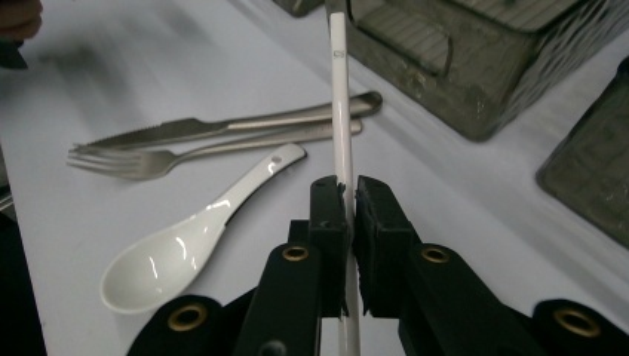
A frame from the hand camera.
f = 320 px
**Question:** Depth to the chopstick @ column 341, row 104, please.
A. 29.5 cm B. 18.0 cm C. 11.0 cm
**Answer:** C

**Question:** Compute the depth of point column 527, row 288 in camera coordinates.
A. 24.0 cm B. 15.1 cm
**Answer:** B

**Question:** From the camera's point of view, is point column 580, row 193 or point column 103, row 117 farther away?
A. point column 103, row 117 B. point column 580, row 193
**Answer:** A

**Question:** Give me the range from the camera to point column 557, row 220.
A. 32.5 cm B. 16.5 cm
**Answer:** B

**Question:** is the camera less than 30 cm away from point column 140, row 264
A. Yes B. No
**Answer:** A

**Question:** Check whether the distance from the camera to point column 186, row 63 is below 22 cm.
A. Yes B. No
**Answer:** B

